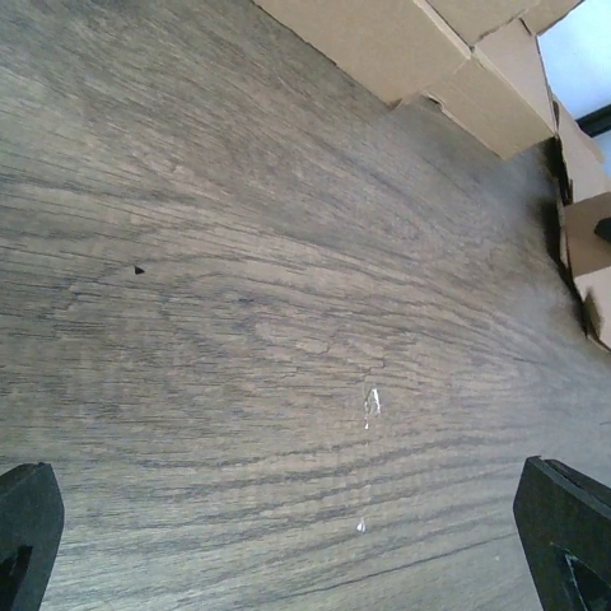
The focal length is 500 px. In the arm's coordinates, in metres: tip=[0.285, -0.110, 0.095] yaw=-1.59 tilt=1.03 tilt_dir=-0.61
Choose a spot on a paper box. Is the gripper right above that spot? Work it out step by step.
Paper box: pixel (474, 19)
Where the gripper would land: (98, 493)
Error right in the image ≈ 0.156 m
Error up in the image ≈ 0.259 m
Image right, in the arm's axes = (cos(yaw), sin(yaw)) = (cos(-1.59), sin(-1.59)) = (-0.019, -1.000)
Image up, in the arm's axes = (-sin(yaw), cos(yaw)) = (1.000, -0.019)
Move = error right · image right + error up · image up = 0.156 · (-0.019, -1.000) + 0.259 · (1.000, -0.019) = (0.256, -0.161) m
New position = tip + move = (0.285, -0.110) + (0.256, -0.161) = (0.541, -0.271) m
Length of the move = √(0.256² + (-0.161)²) = 0.302 m
Lined up (within 0.02 m)? 0.302 ≥ 0.02, so no
